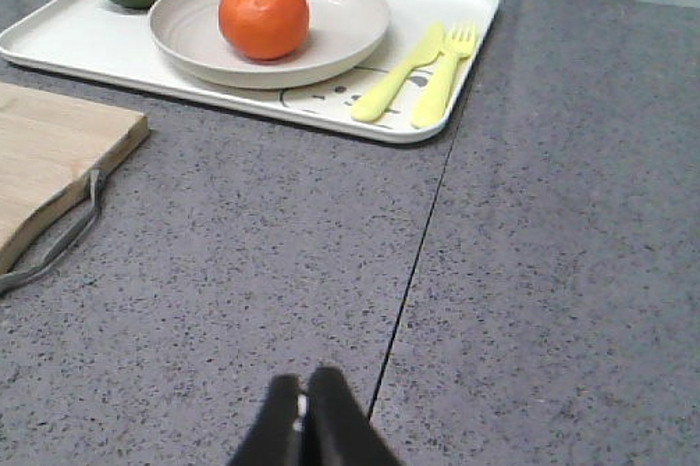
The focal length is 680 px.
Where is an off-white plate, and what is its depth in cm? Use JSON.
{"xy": [348, 14], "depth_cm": 61.7}
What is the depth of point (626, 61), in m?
0.559
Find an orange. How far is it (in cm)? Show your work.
Pixel: (265, 9)
Edges: (219, 15), (308, 15)
Size in pixels = 308 - 219 = 89 px
Physical size ~ 6.9 cm
Depth = focal length * physical size / size in pixels = 680 * 6.9 / 89 = 52.7 cm
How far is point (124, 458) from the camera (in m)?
0.295
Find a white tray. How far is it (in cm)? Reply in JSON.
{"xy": [81, 36], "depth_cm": 59.7}
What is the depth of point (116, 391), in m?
0.321
